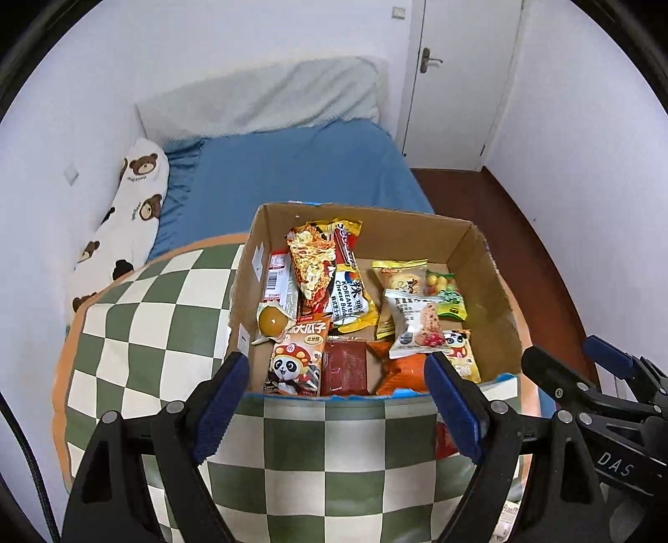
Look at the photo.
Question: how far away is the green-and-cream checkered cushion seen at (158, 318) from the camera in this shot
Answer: 326 mm.

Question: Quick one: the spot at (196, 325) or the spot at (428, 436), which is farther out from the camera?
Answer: The spot at (196, 325).

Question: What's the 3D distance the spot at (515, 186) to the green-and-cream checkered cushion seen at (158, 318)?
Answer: 2275 mm.

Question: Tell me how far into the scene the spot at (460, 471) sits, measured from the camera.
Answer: 259 mm.

